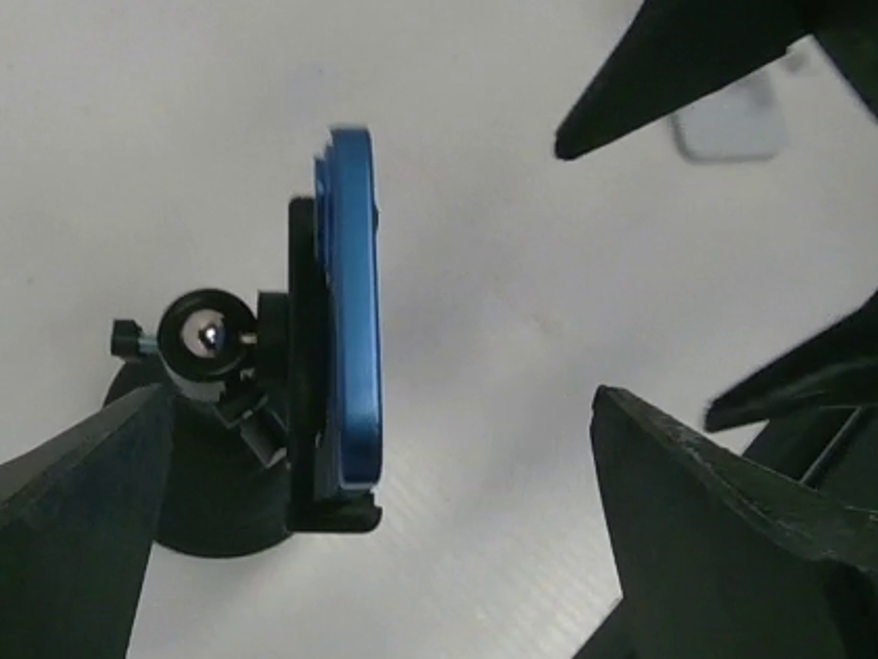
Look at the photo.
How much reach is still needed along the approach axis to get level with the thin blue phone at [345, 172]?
1.7 inches
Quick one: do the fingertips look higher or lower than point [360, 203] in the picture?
lower
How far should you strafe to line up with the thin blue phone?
0.3 inches left
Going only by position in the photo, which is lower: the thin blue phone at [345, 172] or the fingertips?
the fingertips
